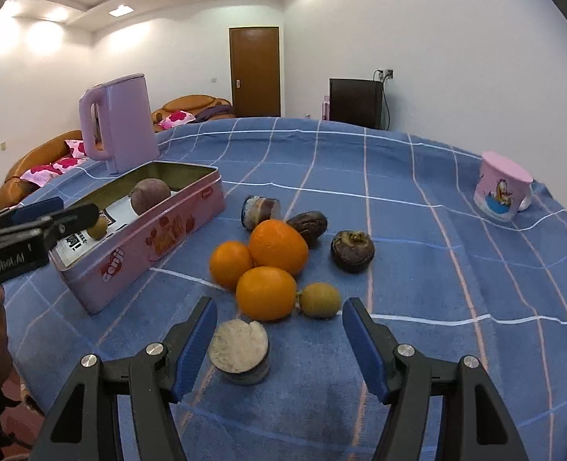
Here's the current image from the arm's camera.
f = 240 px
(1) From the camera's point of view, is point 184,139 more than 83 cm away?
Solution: no
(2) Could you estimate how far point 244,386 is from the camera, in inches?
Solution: 4.4 in
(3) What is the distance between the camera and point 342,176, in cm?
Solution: 35.3 cm
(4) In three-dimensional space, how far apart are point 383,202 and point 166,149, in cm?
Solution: 49.6 cm
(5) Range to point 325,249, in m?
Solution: 0.213 m
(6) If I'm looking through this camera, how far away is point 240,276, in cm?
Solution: 16.4 cm
